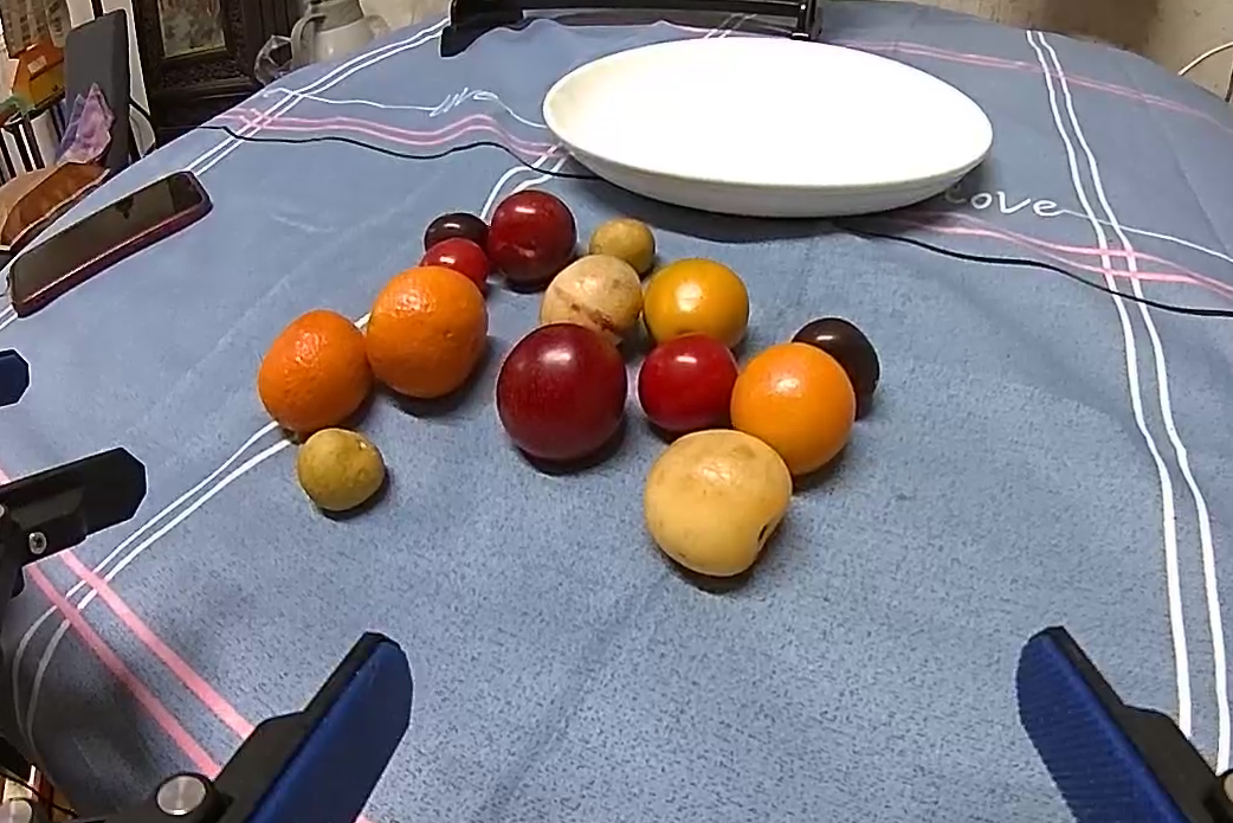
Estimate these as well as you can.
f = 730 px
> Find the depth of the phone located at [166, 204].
approx. 0.369 m
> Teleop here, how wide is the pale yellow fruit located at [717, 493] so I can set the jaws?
approx. 0.035 m
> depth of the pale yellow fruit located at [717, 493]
approx. 0.181 m
